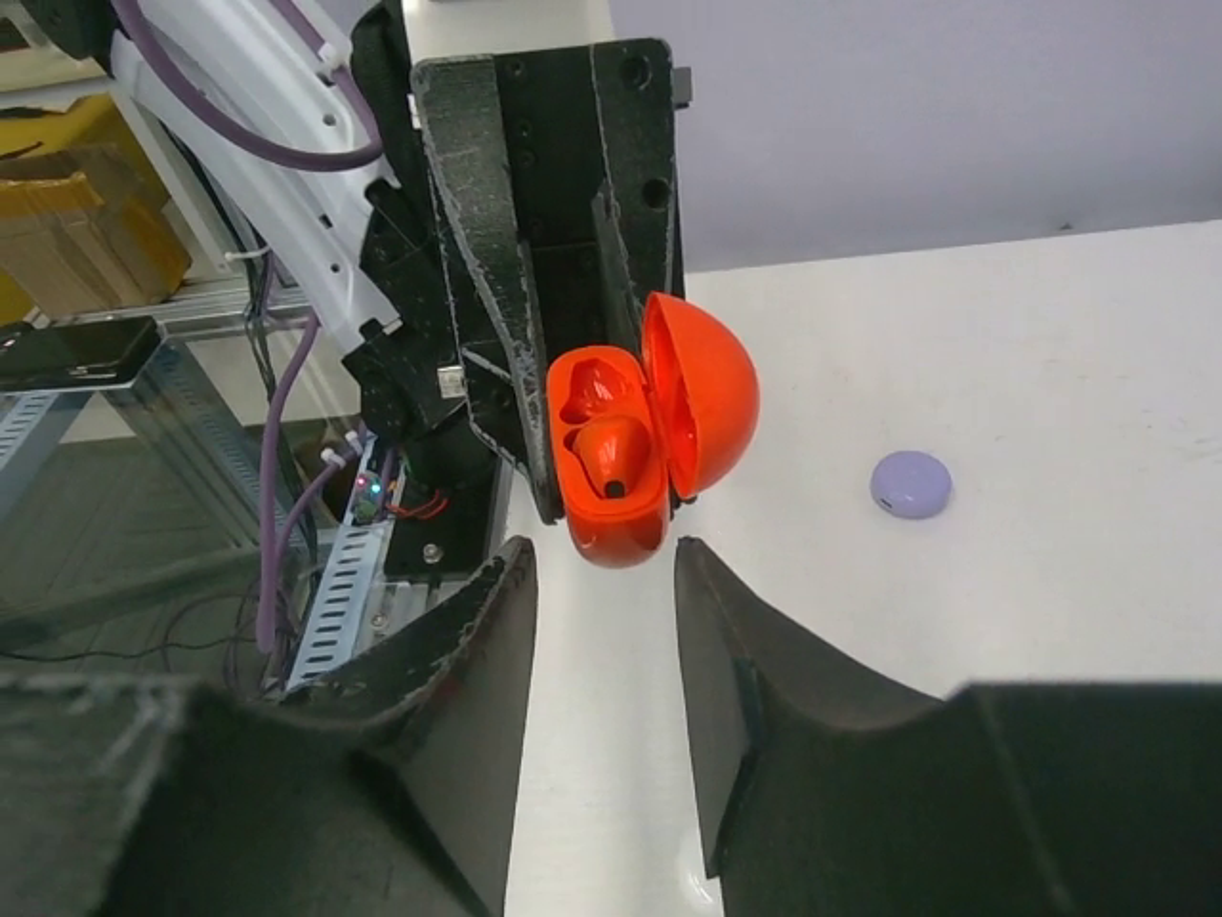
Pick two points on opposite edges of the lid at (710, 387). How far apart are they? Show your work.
True size ≈ 2.0 cm
Opposite edges: (653, 400), (755, 378)
Apparent size = sqrt((755 - 653)^2 + (400 - 378)^2) = 104 px
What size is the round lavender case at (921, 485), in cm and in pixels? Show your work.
True size ≈ 4.9 cm
Opposite edges: (871, 485), (951, 485)
Apparent size = 951 - 871 = 80 px
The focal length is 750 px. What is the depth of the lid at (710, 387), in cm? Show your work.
Distance = focal length * true size / apparent size = 750 * 2.0 / 104 = 14.4 cm
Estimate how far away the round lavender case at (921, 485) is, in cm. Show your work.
Distance = focal length * true size / apparent size = 750 * 4.9 / 80 = 45.9 cm
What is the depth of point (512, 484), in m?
0.55
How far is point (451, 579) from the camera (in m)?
0.50
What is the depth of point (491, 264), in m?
0.18
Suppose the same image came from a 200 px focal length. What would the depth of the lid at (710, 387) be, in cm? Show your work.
Distance = focal length * true size / apparent size = 200 * 2.0 / 104 = 3.8 cm
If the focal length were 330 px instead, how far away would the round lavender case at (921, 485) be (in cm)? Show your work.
Distance = focal length * true size / apparent size = 330 * 4.9 / 80 = 20.2 cm
